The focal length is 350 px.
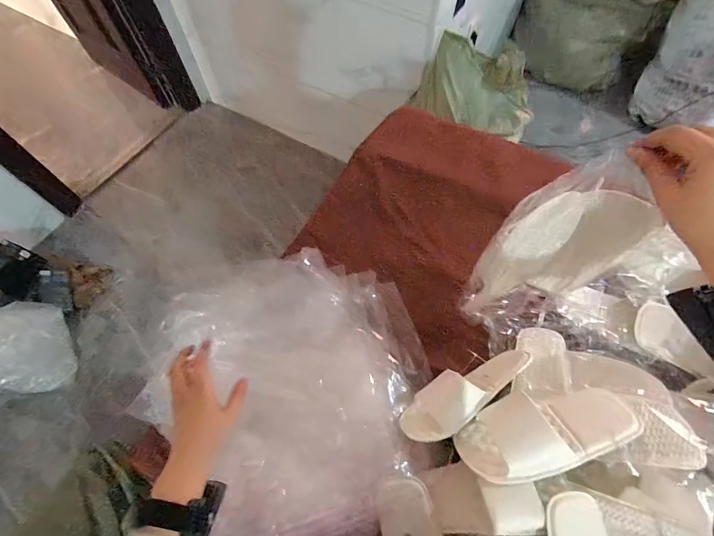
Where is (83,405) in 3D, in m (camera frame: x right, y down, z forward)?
(-1.039, 0.523, 1.343)

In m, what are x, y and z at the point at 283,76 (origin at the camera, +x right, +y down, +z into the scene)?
(-0.386, -1.005, 1.858)

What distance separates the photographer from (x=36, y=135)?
1887 millimetres

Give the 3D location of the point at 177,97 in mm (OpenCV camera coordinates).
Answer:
(-1085, -1032, 2140)

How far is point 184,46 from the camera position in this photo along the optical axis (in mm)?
1792

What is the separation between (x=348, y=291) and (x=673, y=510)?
1.741 feet

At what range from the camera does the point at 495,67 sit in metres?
1.139

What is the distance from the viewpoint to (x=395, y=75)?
4.187 ft

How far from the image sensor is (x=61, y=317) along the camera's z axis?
4.575 ft

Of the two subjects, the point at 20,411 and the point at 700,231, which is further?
the point at 20,411

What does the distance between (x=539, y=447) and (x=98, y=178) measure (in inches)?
84.19

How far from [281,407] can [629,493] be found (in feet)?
1.638

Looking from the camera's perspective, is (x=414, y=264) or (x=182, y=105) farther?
(x=182, y=105)

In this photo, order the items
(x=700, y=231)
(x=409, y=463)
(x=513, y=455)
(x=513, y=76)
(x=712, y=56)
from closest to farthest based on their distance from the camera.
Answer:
(x=700, y=231)
(x=513, y=455)
(x=409, y=463)
(x=513, y=76)
(x=712, y=56)

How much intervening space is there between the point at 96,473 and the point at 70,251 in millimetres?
905

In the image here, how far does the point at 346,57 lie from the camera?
1380 millimetres

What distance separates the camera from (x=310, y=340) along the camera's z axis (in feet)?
1.935

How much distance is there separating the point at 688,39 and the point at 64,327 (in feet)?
10.099

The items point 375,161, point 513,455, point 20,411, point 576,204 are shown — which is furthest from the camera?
point 20,411

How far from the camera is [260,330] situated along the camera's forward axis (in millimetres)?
590

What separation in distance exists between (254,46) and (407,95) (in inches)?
38.22

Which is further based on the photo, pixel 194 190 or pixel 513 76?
pixel 194 190

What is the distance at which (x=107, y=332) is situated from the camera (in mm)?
1424
